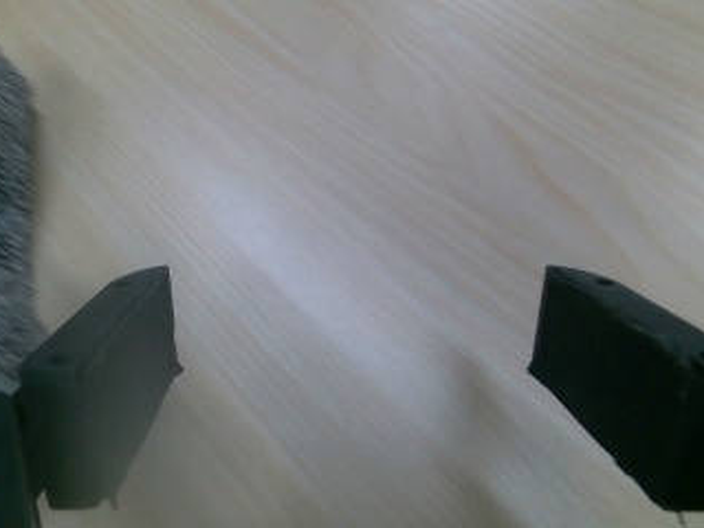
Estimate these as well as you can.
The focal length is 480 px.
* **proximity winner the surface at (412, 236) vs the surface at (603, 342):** the surface at (603, 342)
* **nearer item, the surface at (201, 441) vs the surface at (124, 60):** the surface at (201, 441)
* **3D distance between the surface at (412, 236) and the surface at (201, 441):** 8 centimeters
